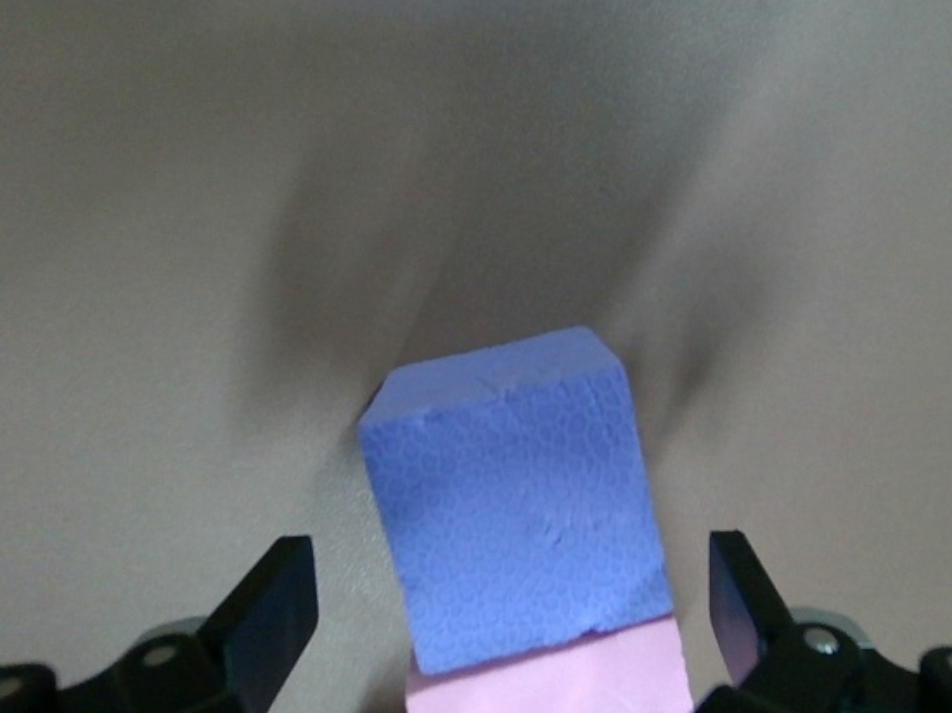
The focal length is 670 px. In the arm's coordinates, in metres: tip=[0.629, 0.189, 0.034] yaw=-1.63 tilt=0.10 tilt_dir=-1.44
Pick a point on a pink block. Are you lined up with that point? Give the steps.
Pink block: at (554, 682)
Where the gripper would land: (514, 544)
Error right in the picture ~ 0.008 m
Error up in the picture ~ -0.022 m
Picture right, in the arm's axes = (cos(yaw), sin(yaw)) = (cos(-1.63), sin(-1.63)) = (-0.059, -0.998)
Picture up, in the arm's axes = (-sin(yaw), cos(yaw)) = (0.998, -0.059)
Move = error right * picture right + error up * picture up = 0.008 * (-0.059, -0.998) + (-0.022) * (0.998, -0.059) = (-0.022, -0.007) m
New position = tip + move = (0.629, 0.189) + (-0.022, -0.007) = (0.607, 0.182) m
Length of the move = sqrt((-0.022)**2 + (-0.007)**2) = 0.023 m
Lined up (within 0.02 m)? 0.023 >= 0.02, so no
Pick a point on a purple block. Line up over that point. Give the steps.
Purple block: at (511, 499)
Where the gripper would land: (514, 544)
Error right in the picture ~ 0.000 m
Error up in the picture ~ 0.020 m
Picture right, in the arm's axes = (cos(yaw), sin(yaw)) = (cos(-1.63), sin(-1.63)) = (-0.059, -0.998)
Picture up, in the arm's axes = (-sin(yaw), cos(yaw)) = (0.998, -0.059)
Move = error right * picture right + error up * picture up = 0.000 * (-0.059, -0.998) + 0.020 * (0.998, -0.059) = (0.020, -0.001) m
New position = tip + move = (0.629, 0.189) + (0.020, -0.001) = (0.649, 0.188) m
Length of the move = sqrt(0.020**2 + (-0.001)**2) = 0.02002 m
Lined up before moving (within 0.02 m)? 0.02002 >= 0.02, so no
